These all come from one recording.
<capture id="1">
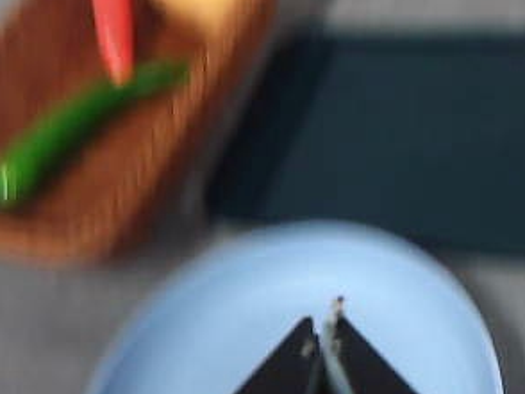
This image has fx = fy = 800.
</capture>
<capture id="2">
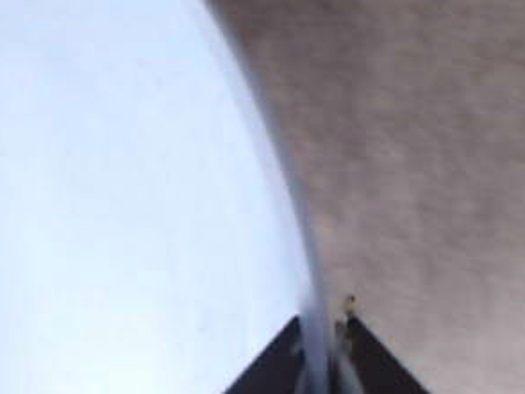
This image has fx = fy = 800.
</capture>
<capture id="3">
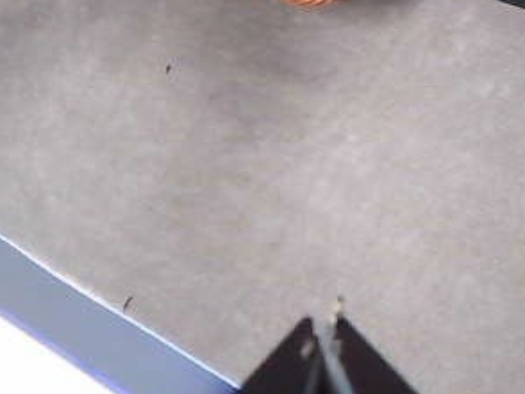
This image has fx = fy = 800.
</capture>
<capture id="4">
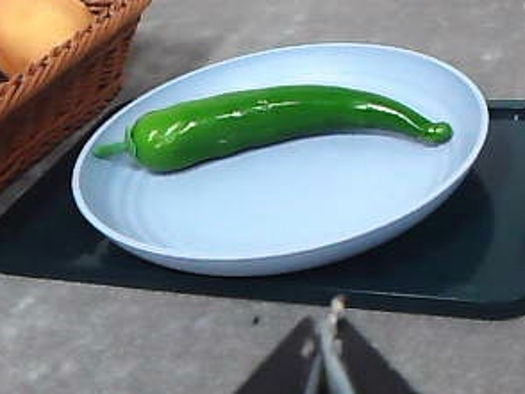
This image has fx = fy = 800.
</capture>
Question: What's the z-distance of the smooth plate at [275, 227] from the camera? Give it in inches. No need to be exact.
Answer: 14 inches

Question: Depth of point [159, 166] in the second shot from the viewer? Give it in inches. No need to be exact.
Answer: 6 inches

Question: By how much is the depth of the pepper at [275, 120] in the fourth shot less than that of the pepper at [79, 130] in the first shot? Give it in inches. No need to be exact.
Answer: 4 inches

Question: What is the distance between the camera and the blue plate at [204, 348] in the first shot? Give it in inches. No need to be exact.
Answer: 17 inches

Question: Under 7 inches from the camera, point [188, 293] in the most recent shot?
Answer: no

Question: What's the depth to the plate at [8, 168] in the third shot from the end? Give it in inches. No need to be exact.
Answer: 7 inches

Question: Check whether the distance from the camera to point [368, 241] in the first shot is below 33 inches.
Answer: yes

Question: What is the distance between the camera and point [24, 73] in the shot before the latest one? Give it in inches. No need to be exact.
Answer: 24 inches

